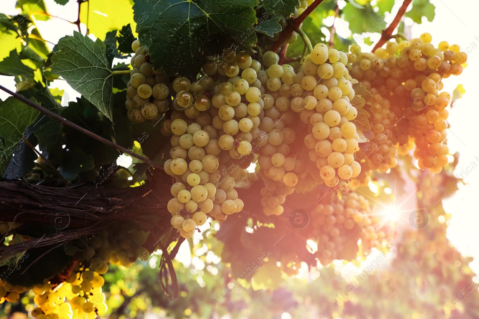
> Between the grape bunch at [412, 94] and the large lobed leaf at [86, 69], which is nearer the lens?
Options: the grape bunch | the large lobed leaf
the large lobed leaf
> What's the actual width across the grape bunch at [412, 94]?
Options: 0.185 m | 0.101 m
0.101 m
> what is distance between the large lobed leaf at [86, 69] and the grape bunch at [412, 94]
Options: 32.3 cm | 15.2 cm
32.3 cm
